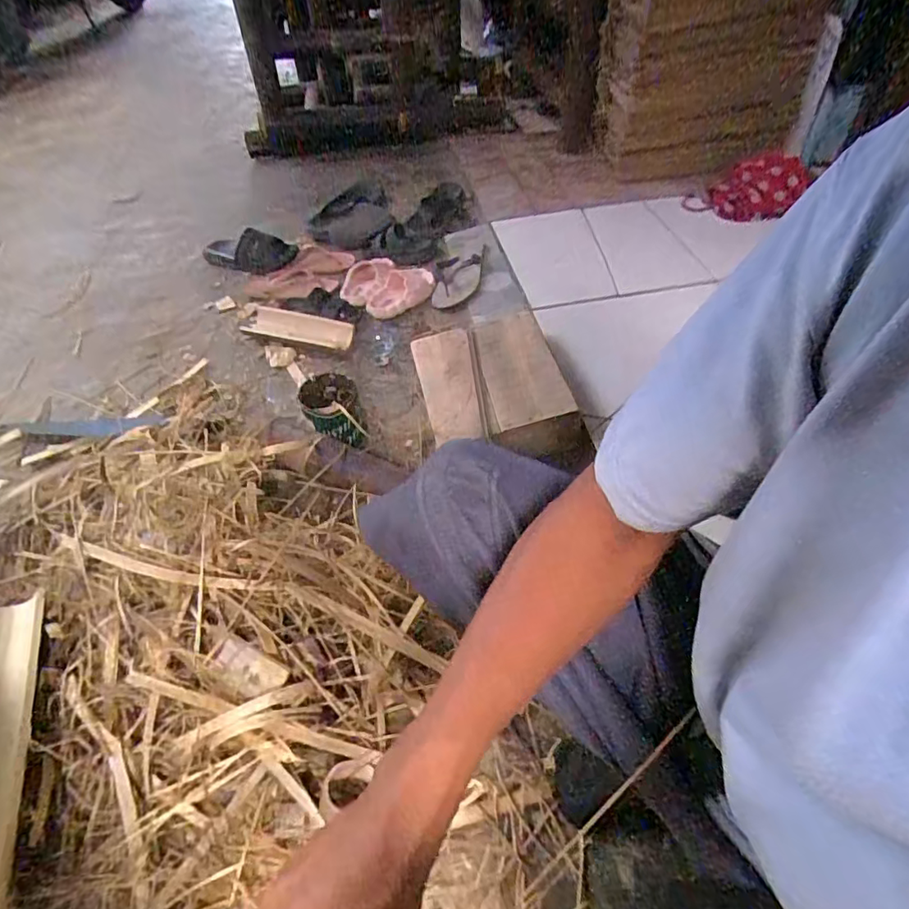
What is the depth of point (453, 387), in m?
0.949
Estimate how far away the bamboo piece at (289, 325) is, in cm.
117.0
